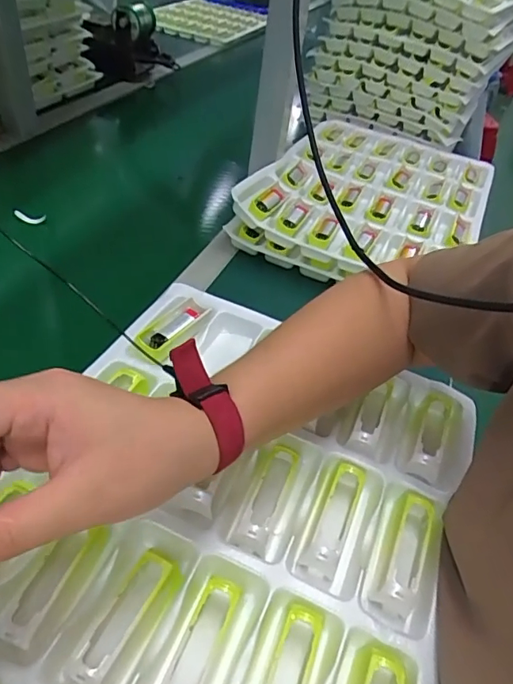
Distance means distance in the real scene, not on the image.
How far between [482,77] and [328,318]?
0.78 meters

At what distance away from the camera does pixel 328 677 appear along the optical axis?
0.29 m

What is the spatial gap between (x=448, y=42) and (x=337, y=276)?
566mm

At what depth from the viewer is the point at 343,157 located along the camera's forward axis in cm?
84.8

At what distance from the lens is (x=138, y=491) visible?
0.23 metres

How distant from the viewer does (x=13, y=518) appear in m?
0.21

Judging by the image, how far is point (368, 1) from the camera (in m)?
0.91

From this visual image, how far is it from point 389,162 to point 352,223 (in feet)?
0.83

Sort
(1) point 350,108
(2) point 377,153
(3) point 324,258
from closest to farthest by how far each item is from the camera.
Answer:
1. (3) point 324,258
2. (2) point 377,153
3. (1) point 350,108

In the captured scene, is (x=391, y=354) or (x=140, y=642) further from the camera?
(x=391, y=354)

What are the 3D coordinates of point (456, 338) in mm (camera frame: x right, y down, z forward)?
(138, -2, 342)

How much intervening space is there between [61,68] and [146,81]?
0.24 m

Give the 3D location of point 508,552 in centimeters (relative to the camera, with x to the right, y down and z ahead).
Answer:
(14.3, 11.9, 28.1)

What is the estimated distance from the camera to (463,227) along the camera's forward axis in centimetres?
70.9

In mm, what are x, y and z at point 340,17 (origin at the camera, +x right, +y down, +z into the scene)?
(160, -615, 939)

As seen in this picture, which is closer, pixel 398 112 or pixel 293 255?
pixel 293 255

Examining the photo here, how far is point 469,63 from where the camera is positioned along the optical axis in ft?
2.88

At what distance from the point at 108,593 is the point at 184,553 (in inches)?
2.06

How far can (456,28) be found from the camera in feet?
2.83

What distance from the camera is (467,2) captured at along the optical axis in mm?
858

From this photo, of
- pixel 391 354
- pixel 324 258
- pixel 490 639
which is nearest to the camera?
pixel 490 639

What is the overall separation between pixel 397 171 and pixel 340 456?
589 mm

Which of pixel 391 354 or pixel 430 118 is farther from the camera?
pixel 430 118
